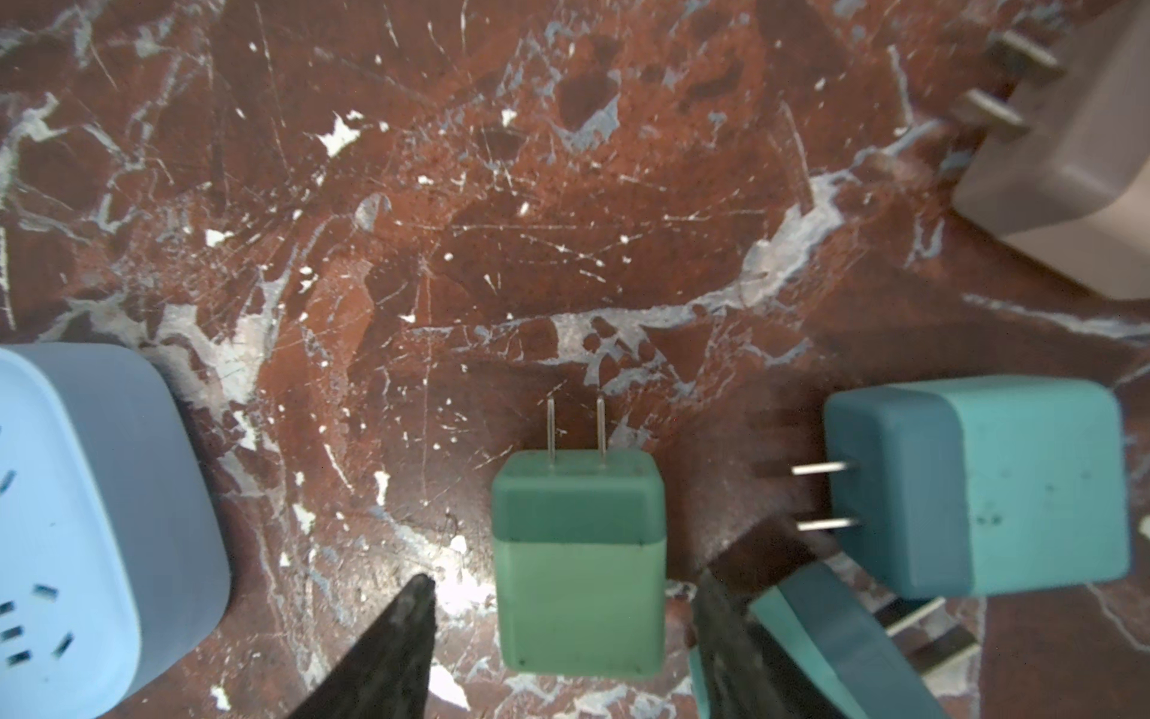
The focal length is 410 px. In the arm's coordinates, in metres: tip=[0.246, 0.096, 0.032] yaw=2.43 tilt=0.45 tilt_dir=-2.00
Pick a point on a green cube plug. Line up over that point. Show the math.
Green cube plug: at (579, 561)
Going straight down, the gripper lands at: (556, 587)
Error right in the picture: about 0.006 m
Error up in the picture: about 0.007 m
Picture right, in the arm's axes = (cos(yaw), sin(yaw)) = (cos(2.43), sin(2.43)) = (-0.757, 0.653)
Picture up, in the arm's axes = (-sin(yaw), cos(yaw)) = (-0.653, -0.757)
Move = error right * picture right + error up * picture up = 0.006 * (-0.757, 0.653) + 0.007 * (-0.653, -0.757) = (-0.009, -0.001) m
New position = tip + move = (0.246, 0.096) + (-0.009, -0.001) = (0.237, 0.095) m
Distance to move = sqrt((-0.009)^2 + (-0.001)^2) = 0.009 m
Lined up to begin with (within 0.02 m)? 0.009 < 0.02, so yes
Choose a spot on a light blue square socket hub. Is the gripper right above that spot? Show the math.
Light blue square socket hub: at (94, 528)
Going straight down, the gripper lands at: (556, 587)
Error right in the picture: about -0.119 m
Error up in the picture: about 0.011 m
Picture right, in the arm's axes = (cos(yaw), sin(yaw)) = (cos(2.43), sin(2.43)) = (-0.757, 0.653)
Picture up, in the arm's axes = (-sin(yaw), cos(yaw)) = (-0.653, -0.757)
Move = error right * picture right + error up * picture up = -0.119 * (-0.757, 0.653) + 0.011 * (-0.653, -0.757) = (0.083, -0.086) m
New position = tip + move = (0.246, 0.096) + (0.083, -0.086) = (0.329, 0.010) m
Distance to move = sqrt(0.083^2 + (-0.086)^2) = 0.120 m
Lined up (within 0.02 m)? 0.120 >= 0.02, so no
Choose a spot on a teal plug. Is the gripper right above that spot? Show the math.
Teal plug: at (995, 486)
Going straight down, the gripper lands at: (556, 587)
Error right in the picture: about 0.091 m
Error up in the picture: about 0.027 m
Picture right, in the arm's axes = (cos(yaw), sin(yaw)) = (cos(2.43), sin(2.43)) = (-0.757, 0.653)
Picture up, in the arm's axes = (-sin(yaw), cos(yaw)) = (-0.653, -0.757)
Move = error right * picture right + error up * picture up = 0.091 * (-0.757, 0.653) + 0.027 * (-0.653, -0.757) = (-0.087, 0.039) m
New position = tip + move = (0.246, 0.096) + (-0.087, 0.039) = (0.159, 0.135) m
Distance to move = sqrt((-0.087)^2 + 0.039^2) = 0.095 m
Lined up (within 0.02 m)? 0.095 >= 0.02, so no
